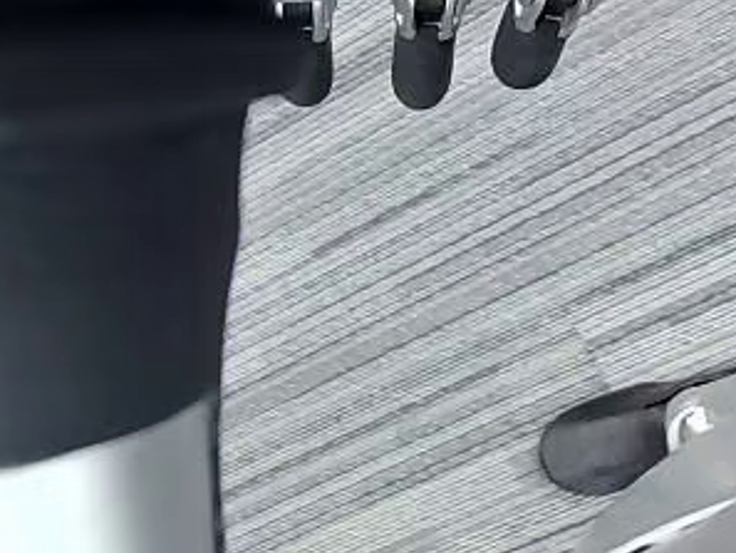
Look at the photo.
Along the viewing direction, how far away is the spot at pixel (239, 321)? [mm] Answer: 664 mm or so.
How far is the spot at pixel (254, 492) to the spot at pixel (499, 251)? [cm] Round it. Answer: 29 cm or so.
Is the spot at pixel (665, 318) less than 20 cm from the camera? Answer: no
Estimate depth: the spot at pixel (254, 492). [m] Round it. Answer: The depth is 0.64 m.
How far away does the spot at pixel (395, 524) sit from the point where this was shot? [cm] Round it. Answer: The depth is 61 cm.
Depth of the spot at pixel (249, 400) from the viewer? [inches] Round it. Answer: The spot at pixel (249, 400) sits about 26 in away.
